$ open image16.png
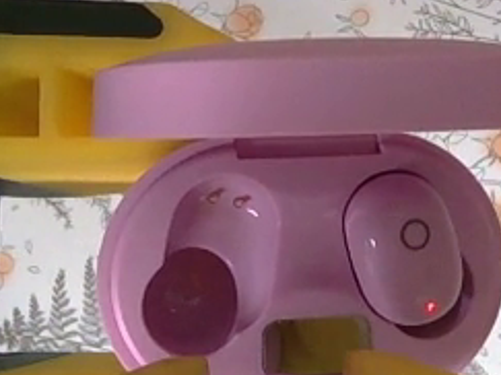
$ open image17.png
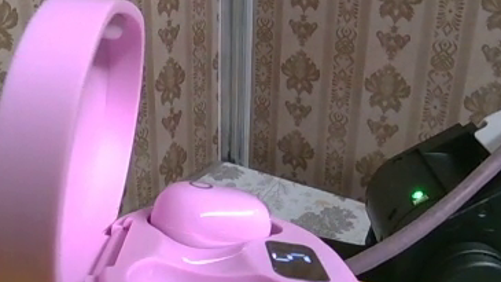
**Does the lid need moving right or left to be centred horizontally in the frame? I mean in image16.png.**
Left

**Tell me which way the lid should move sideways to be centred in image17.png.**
Right

